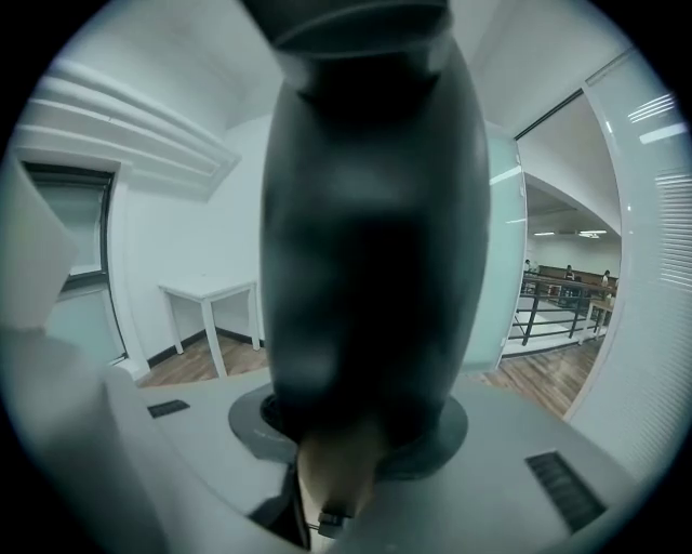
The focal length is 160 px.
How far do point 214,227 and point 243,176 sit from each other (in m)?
0.65

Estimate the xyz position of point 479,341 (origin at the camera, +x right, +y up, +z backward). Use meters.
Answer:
(1.222, -0.595, -1.230)

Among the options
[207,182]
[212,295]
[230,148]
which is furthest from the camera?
[207,182]

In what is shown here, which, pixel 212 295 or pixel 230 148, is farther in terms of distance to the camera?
pixel 230 148

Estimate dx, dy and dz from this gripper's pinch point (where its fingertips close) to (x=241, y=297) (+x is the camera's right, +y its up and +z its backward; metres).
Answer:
(-1.123, -0.151, -1.439)

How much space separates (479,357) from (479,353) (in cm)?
5.6

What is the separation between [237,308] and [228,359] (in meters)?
0.55

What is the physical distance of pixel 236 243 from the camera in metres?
1.48

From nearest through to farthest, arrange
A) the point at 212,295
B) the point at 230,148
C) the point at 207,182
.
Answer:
1. the point at 212,295
2. the point at 230,148
3. the point at 207,182

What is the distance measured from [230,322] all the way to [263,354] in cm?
57.4

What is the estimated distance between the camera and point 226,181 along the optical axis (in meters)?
1.40

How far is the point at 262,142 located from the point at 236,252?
1.19m

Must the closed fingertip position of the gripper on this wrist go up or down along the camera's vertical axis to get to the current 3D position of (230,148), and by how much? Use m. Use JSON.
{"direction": "up", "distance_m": 1.341}

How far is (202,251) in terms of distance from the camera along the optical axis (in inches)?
59.30

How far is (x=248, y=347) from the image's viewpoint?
1590mm

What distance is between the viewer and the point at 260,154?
1301mm

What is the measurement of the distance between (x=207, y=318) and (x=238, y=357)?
68.4 centimetres

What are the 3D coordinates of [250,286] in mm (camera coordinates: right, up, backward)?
(-937, -81, -1423)

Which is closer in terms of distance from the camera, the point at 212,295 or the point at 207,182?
the point at 212,295

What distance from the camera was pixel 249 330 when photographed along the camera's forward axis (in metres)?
1.62

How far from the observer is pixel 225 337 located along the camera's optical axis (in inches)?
66.97

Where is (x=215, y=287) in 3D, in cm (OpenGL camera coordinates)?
(-106.3, -7.7, -109.8)

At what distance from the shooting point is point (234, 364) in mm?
1285

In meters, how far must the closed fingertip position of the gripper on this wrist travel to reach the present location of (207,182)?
2.42

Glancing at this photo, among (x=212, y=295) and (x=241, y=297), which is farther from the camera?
(x=241, y=297)

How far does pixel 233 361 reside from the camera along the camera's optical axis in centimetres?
131.0
